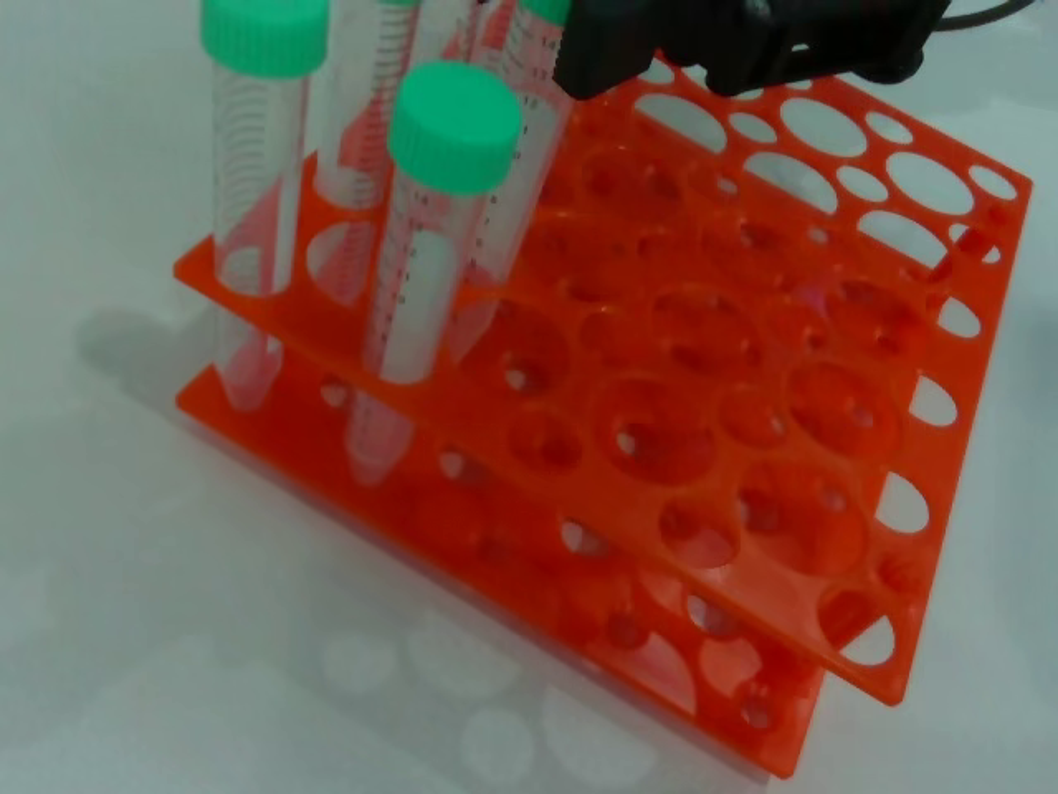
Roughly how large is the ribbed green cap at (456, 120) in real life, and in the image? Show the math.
True span ≈ 2.0 cm
Edges: (439, 189), (470, 65)
Span in pixels = √((470 − 439)² + (189 − 65)²) = 128 px
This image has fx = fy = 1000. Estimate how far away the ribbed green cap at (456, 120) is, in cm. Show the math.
Depth = focal length × true span / span in pixels = 1000 × 2.0 / 128 = 15.6 cm
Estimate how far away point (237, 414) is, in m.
0.228
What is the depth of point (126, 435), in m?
0.229
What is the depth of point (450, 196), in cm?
15.1
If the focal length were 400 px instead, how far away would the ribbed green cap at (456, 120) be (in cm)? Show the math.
Depth = focal length × true span / span in pixels = 400 × 2.0 / 128 = 6.2 cm
